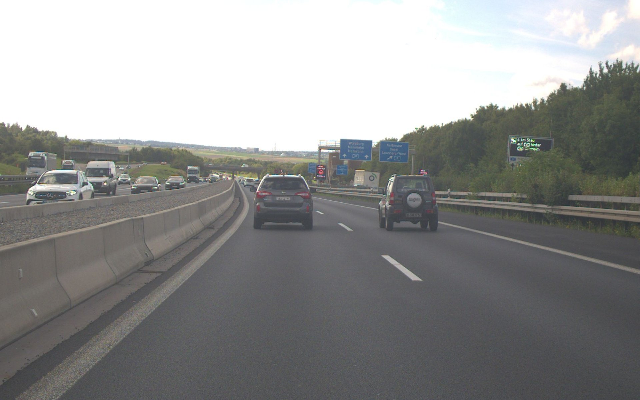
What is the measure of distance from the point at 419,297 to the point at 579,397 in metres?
6.82

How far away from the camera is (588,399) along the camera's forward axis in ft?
26.3

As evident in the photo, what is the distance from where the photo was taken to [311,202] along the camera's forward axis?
33.7 m

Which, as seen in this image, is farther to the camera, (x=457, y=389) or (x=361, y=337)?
(x=361, y=337)

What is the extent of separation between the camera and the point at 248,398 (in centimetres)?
802

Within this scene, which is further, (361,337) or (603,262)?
(603,262)

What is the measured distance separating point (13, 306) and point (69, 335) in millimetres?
702

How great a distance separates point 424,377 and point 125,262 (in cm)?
944

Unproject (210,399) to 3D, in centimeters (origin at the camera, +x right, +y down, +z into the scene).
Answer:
(-75, 142, 803)

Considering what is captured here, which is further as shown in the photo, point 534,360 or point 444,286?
point 444,286

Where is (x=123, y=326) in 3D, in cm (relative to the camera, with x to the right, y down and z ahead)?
(-203, 135, 1189)

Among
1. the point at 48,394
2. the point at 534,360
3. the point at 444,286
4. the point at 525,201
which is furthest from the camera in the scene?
the point at 525,201

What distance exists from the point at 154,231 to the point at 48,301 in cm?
951

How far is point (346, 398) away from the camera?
316 inches

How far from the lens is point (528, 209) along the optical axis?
51076 mm

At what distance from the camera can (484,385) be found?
28.0 feet

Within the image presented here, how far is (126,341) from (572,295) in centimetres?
683

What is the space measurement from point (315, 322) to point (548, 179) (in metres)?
36.1

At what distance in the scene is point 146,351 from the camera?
33.4ft

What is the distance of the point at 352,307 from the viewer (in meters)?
13.8

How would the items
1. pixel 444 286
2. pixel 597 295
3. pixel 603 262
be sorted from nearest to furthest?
1. pixel 597 295
2. pixel 444 286
3. pixel 603 262

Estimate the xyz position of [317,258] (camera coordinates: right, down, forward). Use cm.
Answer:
(-1, 122, 2230)

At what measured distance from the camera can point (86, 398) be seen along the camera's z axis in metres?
8.05
